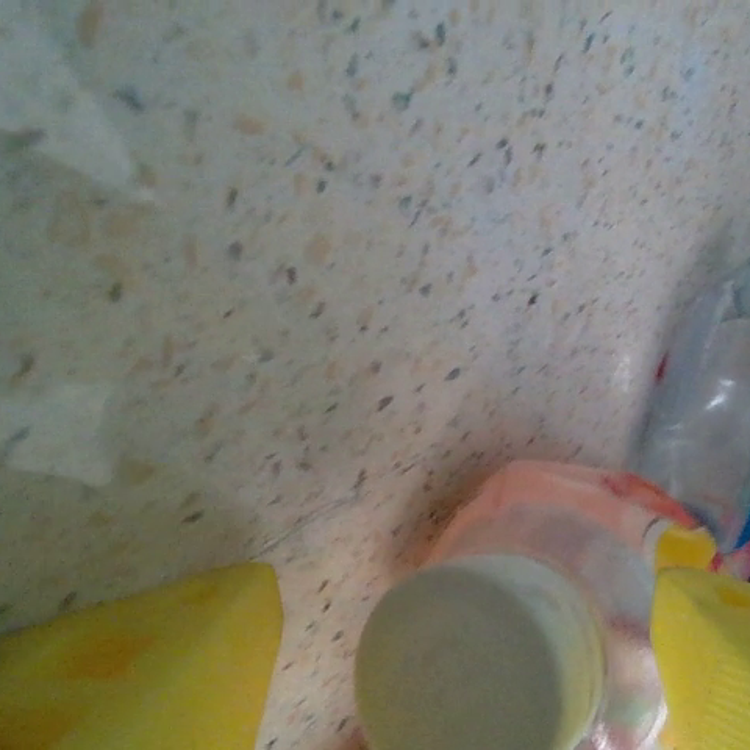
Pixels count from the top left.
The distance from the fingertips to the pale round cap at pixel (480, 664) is 1.4 centimetres.
